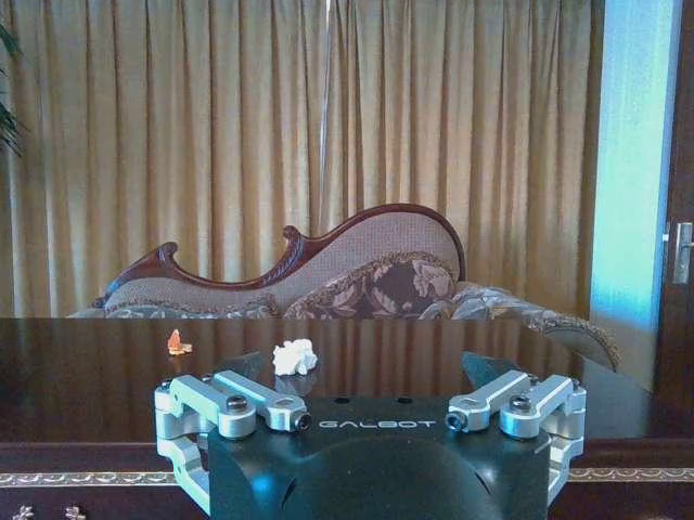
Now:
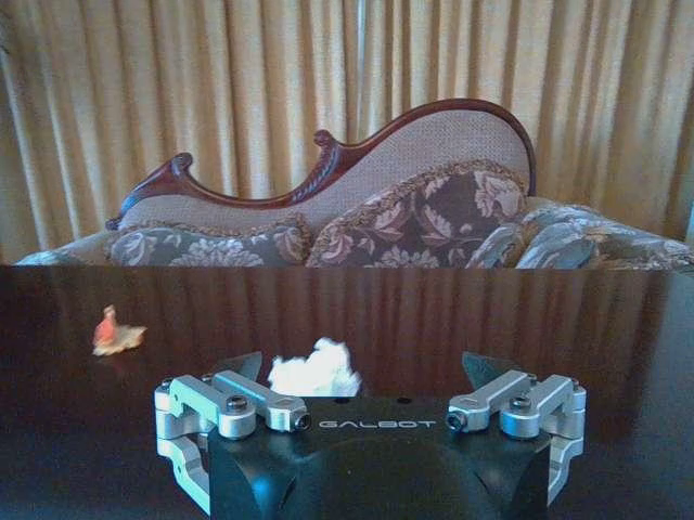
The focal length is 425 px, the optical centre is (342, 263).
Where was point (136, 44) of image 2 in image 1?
[131, 152]
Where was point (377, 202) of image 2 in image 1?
[335, 284]
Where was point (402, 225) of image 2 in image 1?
[355, 304]
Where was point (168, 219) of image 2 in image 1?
[154, 297]
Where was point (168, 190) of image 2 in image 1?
[154, 273]
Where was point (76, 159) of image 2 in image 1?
[64, 246]
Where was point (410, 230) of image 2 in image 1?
[362, 307]
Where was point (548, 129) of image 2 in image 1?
[476, 228]
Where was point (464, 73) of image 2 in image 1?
[406, 183]
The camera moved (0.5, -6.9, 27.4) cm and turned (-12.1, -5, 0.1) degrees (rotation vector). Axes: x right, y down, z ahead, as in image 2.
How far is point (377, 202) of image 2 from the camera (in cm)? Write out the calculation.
Same point in image 1: (335, 284)
Lens distortion: small
With the camera's turn undone = (335, 284) rotated by (12.1, 5, -0.1) degrees = (372, 193)
Shift in y = 193 - 202 = -9 px, too small to triangulate
Depth ≈ 141.5 cm
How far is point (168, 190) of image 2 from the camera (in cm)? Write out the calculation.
Same point in image 1: (154, 273)
Lens distortion: small
With the camera's turn undone = (154, 273) rotated by (12.1, 5, -0.1) degrees = (194, 184)
Shift in x = 194 - 168 = 26 px
Pixels from centre = 194 - 342 = -148 px
Depth = (focal length · move right - pixels from centre · move ahead) / shift = (425 · 0.5 - (-148) · 27.4) / 26 = (212.5 - (-4055.2)) / 26 = 4267.7 / 26 = 164.1 cm
